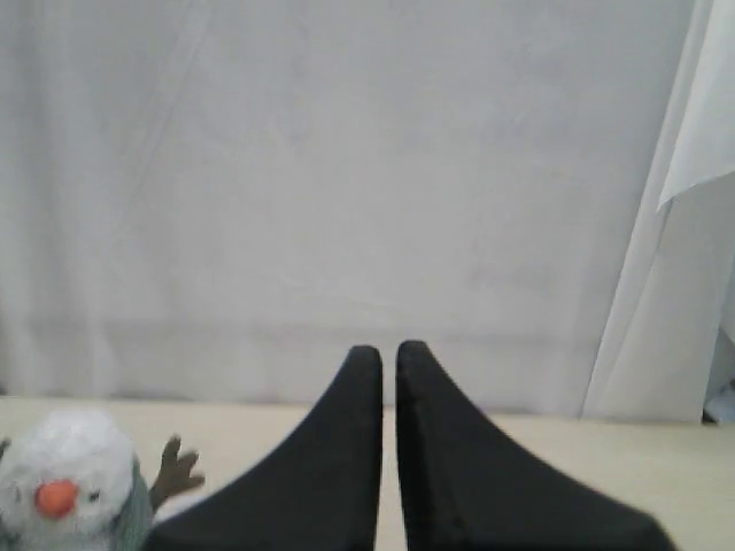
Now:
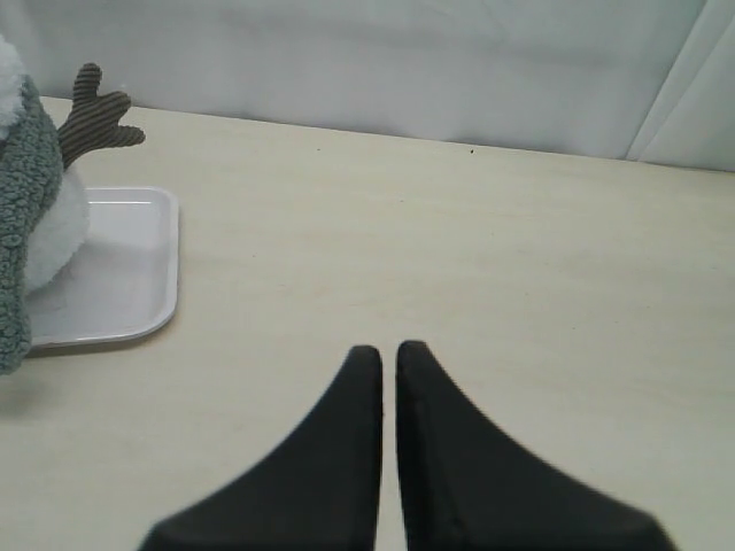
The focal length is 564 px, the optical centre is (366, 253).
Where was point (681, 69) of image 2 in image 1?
[607, 347]
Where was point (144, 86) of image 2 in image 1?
[190, 390]
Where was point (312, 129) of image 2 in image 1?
hidden
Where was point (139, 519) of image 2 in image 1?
out of view
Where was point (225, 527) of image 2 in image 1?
on the gripper
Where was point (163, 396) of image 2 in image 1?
out of view
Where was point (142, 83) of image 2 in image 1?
[189, 387]
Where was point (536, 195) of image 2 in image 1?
hidden
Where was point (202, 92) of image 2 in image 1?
[235, 390]
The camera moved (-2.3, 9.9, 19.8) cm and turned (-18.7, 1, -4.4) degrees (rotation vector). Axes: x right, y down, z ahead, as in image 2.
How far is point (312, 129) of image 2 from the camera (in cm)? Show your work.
Same point in image 1: hidden, so can't triangulate
Depth by eye: about 69.3 cm
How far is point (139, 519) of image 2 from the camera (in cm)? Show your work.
Same point in image 1: out of view, so can't triangulate
Depth by eye: about 27.5 cm
